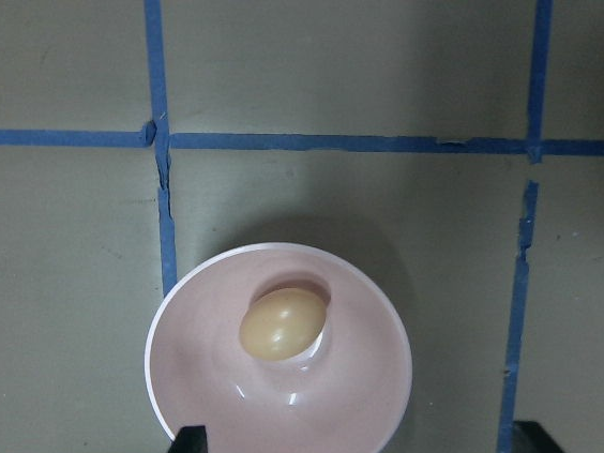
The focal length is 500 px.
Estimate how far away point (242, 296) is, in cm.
33.1
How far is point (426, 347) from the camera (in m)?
0.350
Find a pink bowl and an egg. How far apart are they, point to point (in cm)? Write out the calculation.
Pink bowl: at (293, 427), depth: about 32.5 cm
Egg: at (284, 321), depth: about 30.3 cm
Gap across the image: about 7.2 cm
Depth gap = 32.5 - 30.3 = 2.2 cm
Straight-line distance = sqrt(gap across the image^2 + depth gap^2) = sqrt(7.2^2 + 2.2^2) = 7.5 cm
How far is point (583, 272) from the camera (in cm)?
33.7
